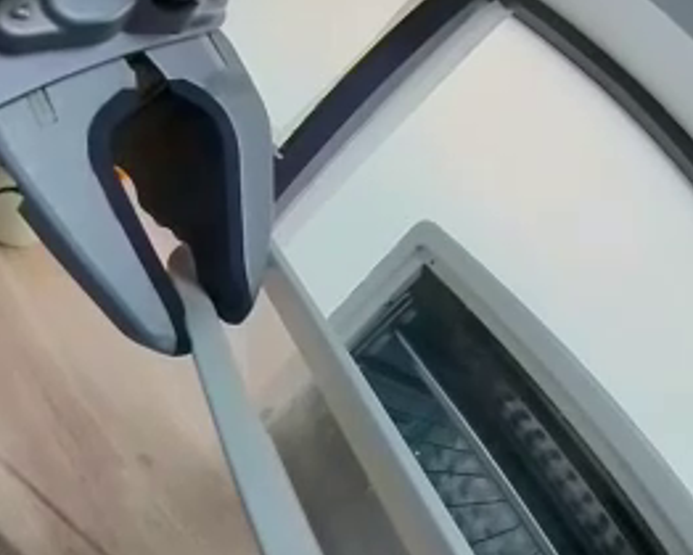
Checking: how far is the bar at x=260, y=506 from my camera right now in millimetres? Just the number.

107

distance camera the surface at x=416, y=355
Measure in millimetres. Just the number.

317

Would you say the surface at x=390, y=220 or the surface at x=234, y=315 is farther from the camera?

surface at x=390, y=220

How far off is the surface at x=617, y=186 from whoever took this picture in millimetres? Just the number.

1017

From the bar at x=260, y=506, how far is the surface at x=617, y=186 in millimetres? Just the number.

1232

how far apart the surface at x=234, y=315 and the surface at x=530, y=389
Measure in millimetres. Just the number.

188

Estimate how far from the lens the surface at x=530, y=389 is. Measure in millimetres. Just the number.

236

